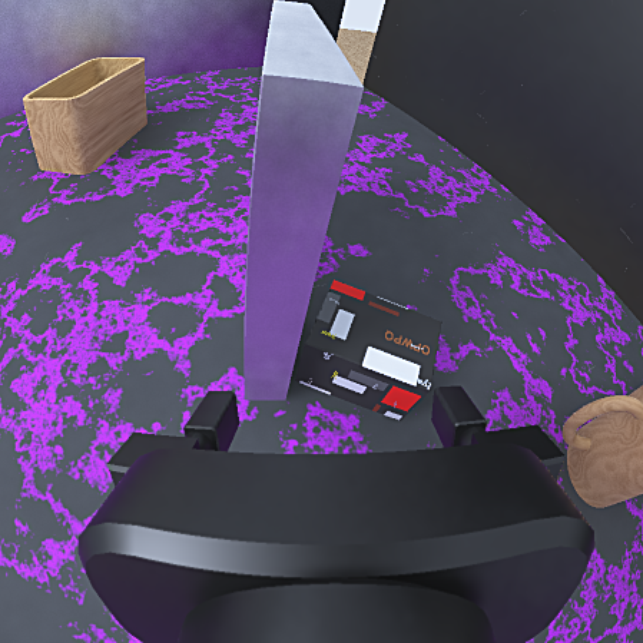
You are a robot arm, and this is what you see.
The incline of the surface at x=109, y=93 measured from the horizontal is 90 deg.
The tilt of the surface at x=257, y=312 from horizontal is 90 deg.
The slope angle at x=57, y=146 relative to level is 90 deg.
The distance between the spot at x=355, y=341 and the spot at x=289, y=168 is 12.3cm.
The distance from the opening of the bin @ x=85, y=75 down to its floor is 8.3cm.
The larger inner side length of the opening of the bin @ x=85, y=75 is 13.3cm.
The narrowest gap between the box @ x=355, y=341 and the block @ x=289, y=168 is 0.7cm.
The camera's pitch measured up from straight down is 37 deg.
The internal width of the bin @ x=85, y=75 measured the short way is 7.8cm.
